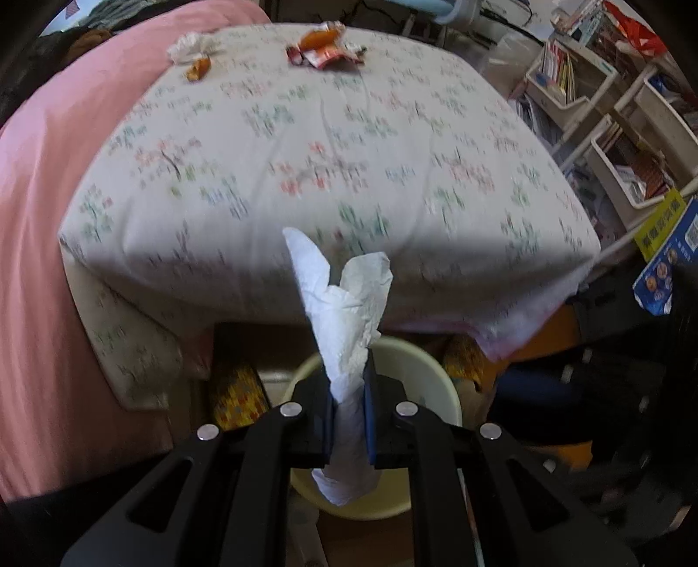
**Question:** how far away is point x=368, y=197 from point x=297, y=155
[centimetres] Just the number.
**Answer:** 5.4

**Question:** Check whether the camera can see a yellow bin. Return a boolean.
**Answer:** true

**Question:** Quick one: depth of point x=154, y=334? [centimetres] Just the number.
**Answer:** 20.4

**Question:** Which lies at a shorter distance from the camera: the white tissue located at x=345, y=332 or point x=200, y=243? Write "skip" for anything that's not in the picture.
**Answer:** white tissue located at x=345, y=332

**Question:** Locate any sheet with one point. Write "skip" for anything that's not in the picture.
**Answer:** x=349, y=144

